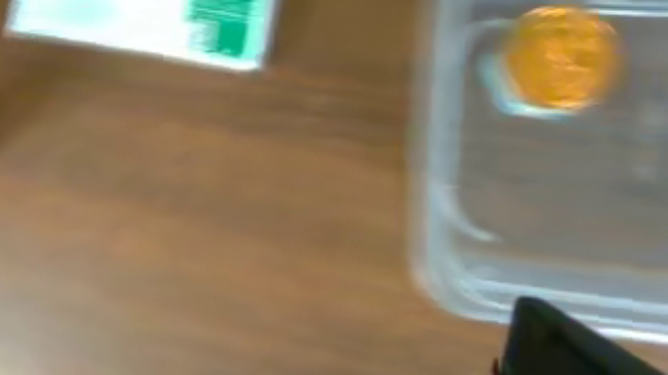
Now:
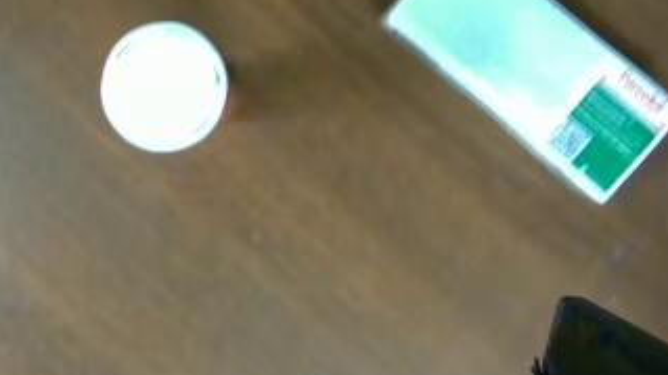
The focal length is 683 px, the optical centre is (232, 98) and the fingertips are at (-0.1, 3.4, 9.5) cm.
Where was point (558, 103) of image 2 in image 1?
[177, 15]
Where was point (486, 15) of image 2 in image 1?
out of view
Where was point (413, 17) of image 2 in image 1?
[30, 15]
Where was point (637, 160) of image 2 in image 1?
[257, 19]
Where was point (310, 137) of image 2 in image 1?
[30, 151]
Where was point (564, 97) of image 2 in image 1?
[179, 7]
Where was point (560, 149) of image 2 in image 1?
[199, 49]
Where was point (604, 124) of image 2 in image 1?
[218, 8]
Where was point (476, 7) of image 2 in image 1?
out of view
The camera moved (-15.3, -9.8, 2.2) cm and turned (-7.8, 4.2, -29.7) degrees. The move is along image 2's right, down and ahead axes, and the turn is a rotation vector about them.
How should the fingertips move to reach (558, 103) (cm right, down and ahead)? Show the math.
In image 1: (177, 15)
Lens distortion: small
Corrected for the turn = (177, 15) rotated by (7.8, -4.2, 29.7) degrees = (201, -108)
Parallax in x = 201 - 558 = -357 px
Pixels from centre = 201 - 232 = -31 px
Depth = (focal length · move right - pixels from centre · move ahead) / parallax = (683 · (-15.3) - (-31) · 2.2) / (-357) = (-10449.9 - (-68.2)) / (-357) = -10381.7 / (-357) = 29.1 cm
Right of the camera = (x - centre x) · depth / focal length = (558 - 232) · 29.1 / 683 = 13.9 cm
Down from the camera = (y - centre y) · depth / focal length = (103 - 98) · 29.1 / 683 = 0.2 cm
From the fingertips = (right, down, depth) - fingertips = (13.9, 0.2, 29.1) - (-0.1, 3.4, 9.5) = (14.0, -3.2, 19.6) cm
Between the fingers? no
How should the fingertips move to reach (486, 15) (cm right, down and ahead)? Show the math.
In image 1: out of view, so can't triangulate
Depth ≈ 28.7 cm
Right of the camera = (x - centre x) · depth / focal length = (486 - 232) · 28.7 / 683 = 10.7 cm
Down from the camera = (y - centre y) · depth / focal length = (15 - 98) · 28.7 / 683 = -3.5 cm
From the fingertips = (right, down, depth) - fingertips = (10.7, -3.5, 28.7) - (-0.1, 3.4, 9.5) = (10.8, -6.9, 19.2) cm
Between the fingers? no
